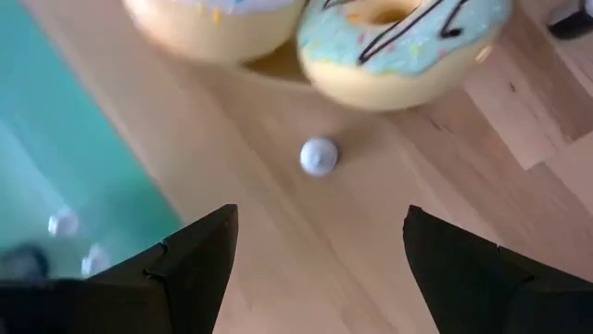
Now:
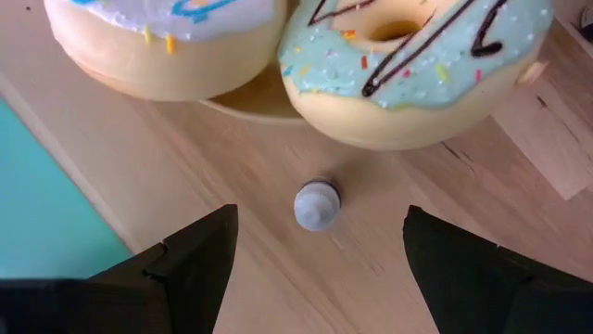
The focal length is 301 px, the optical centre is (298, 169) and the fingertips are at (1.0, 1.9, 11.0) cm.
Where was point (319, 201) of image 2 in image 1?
[321, 148]
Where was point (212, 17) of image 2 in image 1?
out of view
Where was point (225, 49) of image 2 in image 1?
[257, 23]
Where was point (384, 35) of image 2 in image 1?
[380, 20]
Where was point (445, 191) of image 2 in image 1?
[426, 157]
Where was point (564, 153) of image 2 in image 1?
[527, 131]
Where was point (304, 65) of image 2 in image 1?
[316, 40]
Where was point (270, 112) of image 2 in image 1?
[286, 78]
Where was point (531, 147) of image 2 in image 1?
[501, 125]
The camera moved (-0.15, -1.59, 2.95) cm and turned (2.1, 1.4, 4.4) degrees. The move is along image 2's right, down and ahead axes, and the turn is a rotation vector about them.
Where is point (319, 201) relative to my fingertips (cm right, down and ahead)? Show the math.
Same point in image 1: (321, 148)
Lens distortion: small
Without the rotation = (321, 148) rotated by (-2.1, -1.4, -4.4) degrees = (312, 158)
Shift in y = 158 − 201 = -43 px
Pixels from centre = 158 − 169 = -11 px
Depth = (focal length × move down − pixels from centre × move ahead) ÷ shift = (301 × (-1.59) − (-11) × 2.95) ÷ (-43) = (-478.59 − (-32.45)) ÷ (-43) = -446.14 ÷ (-43) = 10.4 cm
Right of the camera = (x − centre x) × depth ÷ focal length = (319 − 298) × 10.4 ÷ 301 = 0.7 cm
Down from the camera = (y − centre y) × depth ÷ focal length = (201 − 169) × 10.4 ÷ 301 = 1.1 cm
From the fingertips = (right, down, depth) − fingertips = (0.7, 1.1, 10.4) − (1.0, 1.9, 11.0) = (-0.3, -0.8, -0.6) cm
Between the fingers? yes
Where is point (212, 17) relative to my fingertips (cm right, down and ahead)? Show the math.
Same point in image 1: out of view, so can't triangulate
Depth ≈ 9.0 cm
Right of the camera = (x − centre x) × depth ÷ focal length = (212 − 298) × 9.0 ÷ 301 = -2.6 cm
Down from the camera = (y − centre y) × depth ÷ focal length = (17 − 169) × 9.0 ÷ 301 = -4.5 cm
From the fingertips = (right, down, depth) − fingertips = (-2.6, -4.5, 9.0) − (1.0, 1.9, 11.0) = (-3.6, -6.4, -2.0) cm
Between the fingers? no
